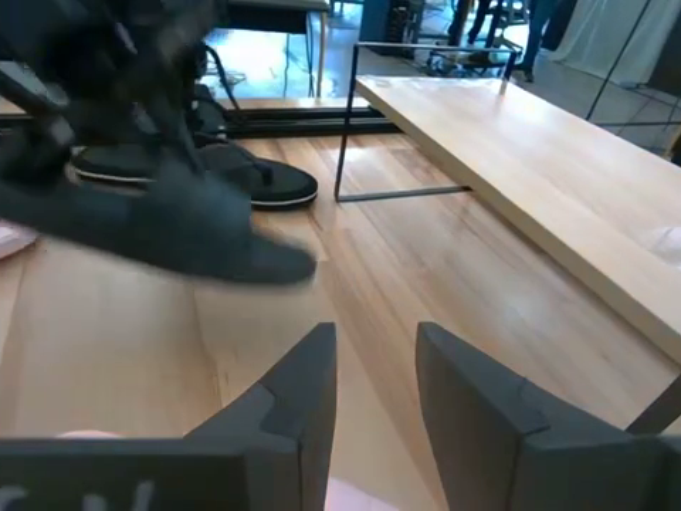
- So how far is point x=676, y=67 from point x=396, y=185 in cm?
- 472.3 cm
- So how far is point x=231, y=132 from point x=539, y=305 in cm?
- 47.3 cm
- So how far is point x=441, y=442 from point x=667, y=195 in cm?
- 33.3 cm
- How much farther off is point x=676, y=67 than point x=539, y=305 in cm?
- 358.5 cm
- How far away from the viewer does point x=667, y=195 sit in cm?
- 32.9 cm
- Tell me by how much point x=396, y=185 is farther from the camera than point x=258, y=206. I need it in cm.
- 9.0 cm
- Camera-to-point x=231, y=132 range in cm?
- 66.7 cm
